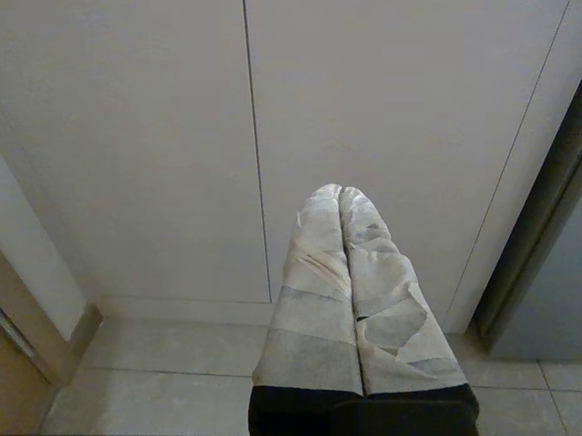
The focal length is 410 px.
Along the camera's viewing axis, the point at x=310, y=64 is 72 centimetres out.
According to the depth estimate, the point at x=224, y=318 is 126 centimetres from the camera.
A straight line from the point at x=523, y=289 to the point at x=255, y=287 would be 68 centimetres long.
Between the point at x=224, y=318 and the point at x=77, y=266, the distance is 44 centimetres.
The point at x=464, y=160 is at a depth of 83 centimetres.
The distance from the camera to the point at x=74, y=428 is 105 centimetres.
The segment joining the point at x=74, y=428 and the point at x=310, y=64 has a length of 105 centimetres.
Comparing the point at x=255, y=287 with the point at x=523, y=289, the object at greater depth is the point at x=255, y=287.
